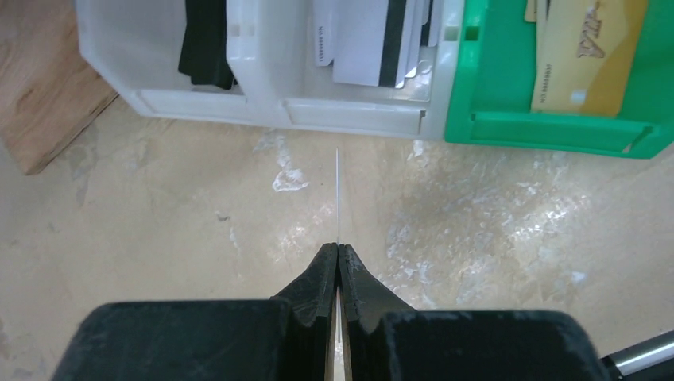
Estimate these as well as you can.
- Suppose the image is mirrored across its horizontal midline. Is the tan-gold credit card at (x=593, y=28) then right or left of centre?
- Right
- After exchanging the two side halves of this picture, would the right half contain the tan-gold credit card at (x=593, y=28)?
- No
